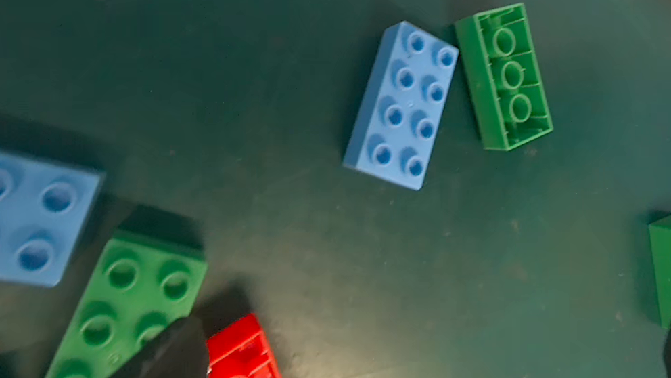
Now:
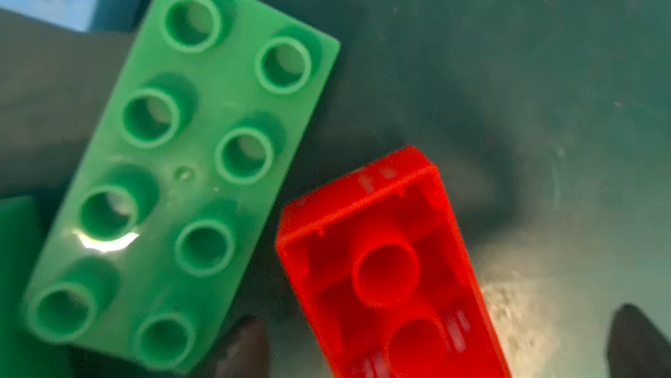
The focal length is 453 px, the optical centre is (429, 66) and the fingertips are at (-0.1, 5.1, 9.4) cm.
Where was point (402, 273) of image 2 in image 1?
out of view
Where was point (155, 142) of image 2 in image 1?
[100, 346]
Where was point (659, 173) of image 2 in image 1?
[415, 301]
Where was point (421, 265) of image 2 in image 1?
out of view
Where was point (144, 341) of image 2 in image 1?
out of view
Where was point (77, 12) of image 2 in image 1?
[54, 275]
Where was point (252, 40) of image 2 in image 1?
[156, 277]
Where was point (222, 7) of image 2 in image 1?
[140, 263]
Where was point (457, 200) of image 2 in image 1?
[281, 344]
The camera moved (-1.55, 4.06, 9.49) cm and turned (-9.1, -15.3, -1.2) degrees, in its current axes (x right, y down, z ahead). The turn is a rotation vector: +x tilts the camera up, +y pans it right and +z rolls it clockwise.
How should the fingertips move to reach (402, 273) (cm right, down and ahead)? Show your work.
Same point in image 1: out of view, so can't triangulate
Estimated depth ≈ 8.9 cm
Right of the camera ≈ -0.5 cm
Down from the camera ≈ 3.8 cm
From the fingertips = (right, down, depth) − fingertips = (-0.5, 3.8, 8.9) − (-0.1, 5.1, 9.4) = (-0.4, -1.3, -0.5) cm
If I closed now, would that point be between the fingertips? maybe
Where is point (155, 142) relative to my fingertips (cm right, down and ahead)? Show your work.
Same point in image 1: (100, 346)
Lens distortion: small
Without the rotation = (100, 346) rotated by (9.1, 15.3, 1.2) degrees = (270, 222)
Disparity in x = 270 − 155 = 115 px
Pixels from centre = 270 − 429 = -159 px
Depth = (focal length × move right − pixels from centre × move ahead) / disparity = (453 × (-1.55) − (-159) × 9.49) / 115 = (-702.15 − (-1508.91)) / 115 = 806.76 / 115 = 7.0 cm
Right of the camera = (x − centre x) × depth / focal length = (155 − 429) × 7.0 / 453 = -4.2 cm
Down from the camera = (y − centre y) × depth / focal length = (142 − 66) × 7.0 / 453 = 1.2 cm
From the fingertips = (right, down, depth) − fingertips = (-4.2, 1.2, 7.0) − (-0.1, 5.1, 9.4) = (-4.1, -3.9, -2.4) cm
If I closed now, would that point be between the fingertips? no
